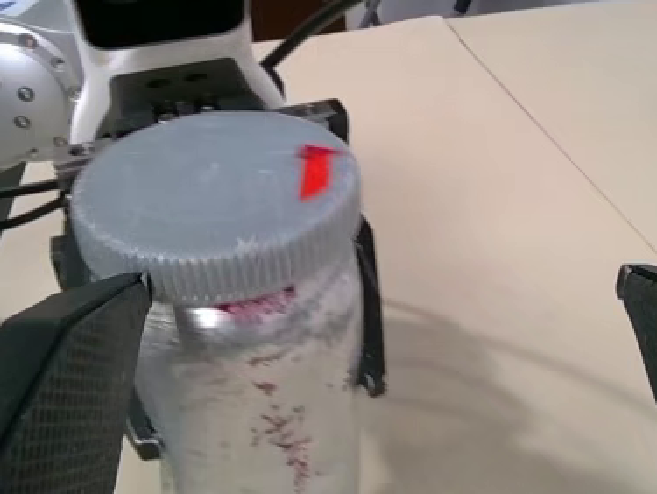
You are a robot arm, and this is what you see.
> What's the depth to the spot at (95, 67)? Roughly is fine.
Measured from the camera, the spot at (95, 67) is 18 cm away.
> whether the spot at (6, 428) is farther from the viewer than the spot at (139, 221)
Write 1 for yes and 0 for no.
0
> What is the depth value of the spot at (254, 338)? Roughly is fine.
The depth of the spot at (254, 338) is 11 cm.
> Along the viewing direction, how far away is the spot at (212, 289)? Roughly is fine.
The z-distance from the camera to the spot at (212, 289) is 10 cm.
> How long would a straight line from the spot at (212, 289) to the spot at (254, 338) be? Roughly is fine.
The straight-line distance between the spot at (212, 289) and the spot at (254, 338) is 1 cm.
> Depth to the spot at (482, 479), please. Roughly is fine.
The spot at (482, 479) lies at roughly 27 cm from the camera.
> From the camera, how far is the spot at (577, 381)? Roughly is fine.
Looking through the camera, the spot at (577, 381) is about 31 cm away.
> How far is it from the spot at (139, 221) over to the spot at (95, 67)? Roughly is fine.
Measured point to point, the spot at (139, 221) and the spot at (95, 67) are 9 cm apart.
